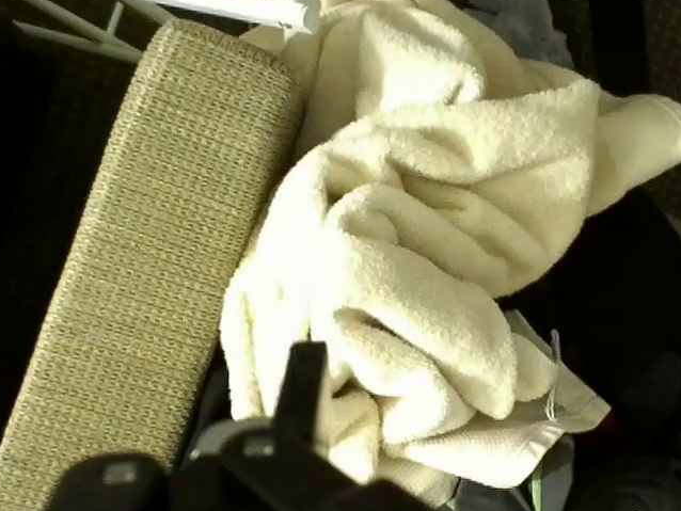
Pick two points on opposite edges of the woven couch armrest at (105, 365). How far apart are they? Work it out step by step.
Actual span ~ 10.3 cm
Opposite edges: (36, 340), (194, 398)
Apparent span = sqrt((194 - 36)**2 + (398 - 340)**2) = 168 px
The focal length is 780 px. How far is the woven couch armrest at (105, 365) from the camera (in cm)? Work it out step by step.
Distance from the camera = focal length * actual span / apparent span = 780 * 10.3 / 168 = 47.8 cm
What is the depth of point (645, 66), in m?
1.194
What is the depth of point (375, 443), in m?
0.526
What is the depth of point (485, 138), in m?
0.536
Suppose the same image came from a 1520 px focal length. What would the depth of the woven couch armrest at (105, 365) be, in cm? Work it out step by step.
Distance from the camera = focal length * actual span / apparent span = 1520 * 10.3 / 168 = 93.2 cm
